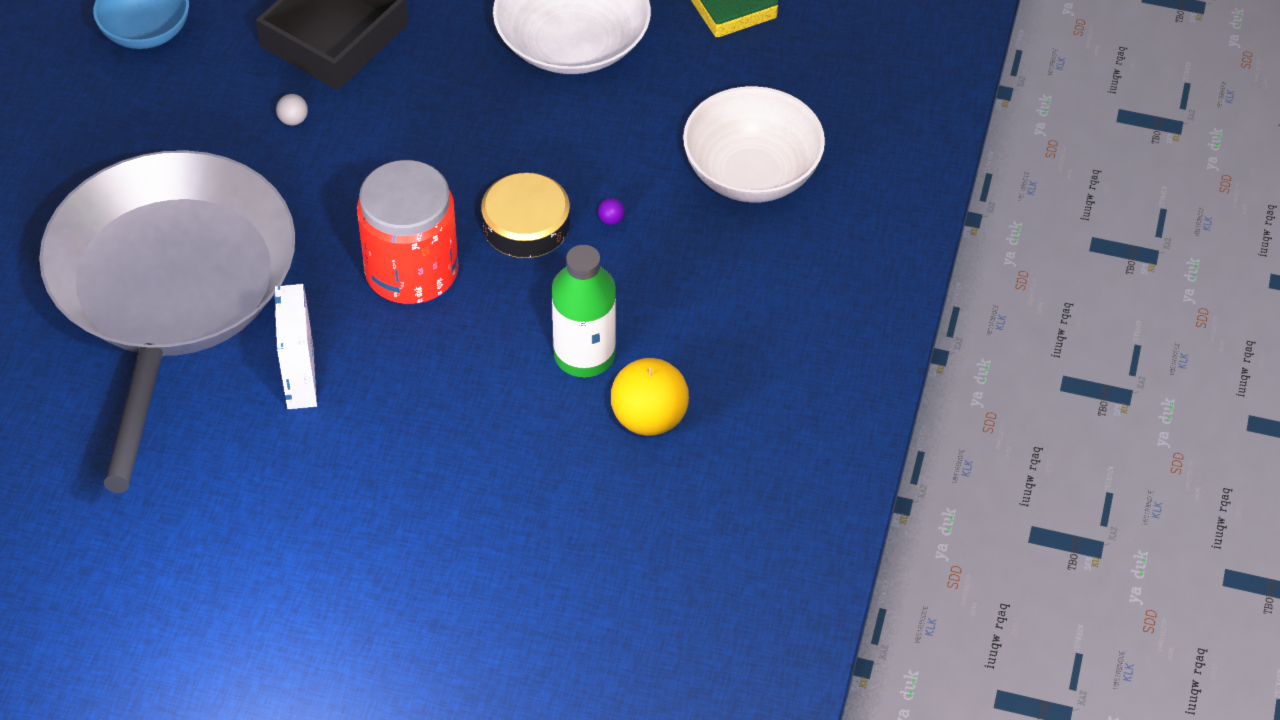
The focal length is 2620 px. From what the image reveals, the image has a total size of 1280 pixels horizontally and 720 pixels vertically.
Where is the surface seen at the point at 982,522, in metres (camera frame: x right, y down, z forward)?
(0.431, 0.204, 3.300)

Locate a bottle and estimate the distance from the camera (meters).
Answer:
[583, 314], 2.369 meters

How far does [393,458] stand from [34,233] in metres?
0.448

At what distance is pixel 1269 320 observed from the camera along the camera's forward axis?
3496 millimetres

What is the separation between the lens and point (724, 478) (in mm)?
2379

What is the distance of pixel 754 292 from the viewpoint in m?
2.507

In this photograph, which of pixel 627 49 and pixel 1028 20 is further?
pixel 1028 20

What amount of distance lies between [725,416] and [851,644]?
26.4cm

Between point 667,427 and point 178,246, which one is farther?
point 178,246

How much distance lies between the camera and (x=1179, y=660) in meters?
3.183

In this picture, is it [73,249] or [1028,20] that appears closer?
[73,249]

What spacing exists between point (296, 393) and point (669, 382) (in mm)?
343

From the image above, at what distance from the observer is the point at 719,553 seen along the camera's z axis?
233.0 centimetres

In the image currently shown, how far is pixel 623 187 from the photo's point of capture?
258.5 cm

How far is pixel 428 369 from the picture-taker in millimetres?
2449

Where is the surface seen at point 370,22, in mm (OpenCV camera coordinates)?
(-279, -349, 2712)

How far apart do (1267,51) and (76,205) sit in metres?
1.949

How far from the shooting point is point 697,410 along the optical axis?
242.4 centimetres
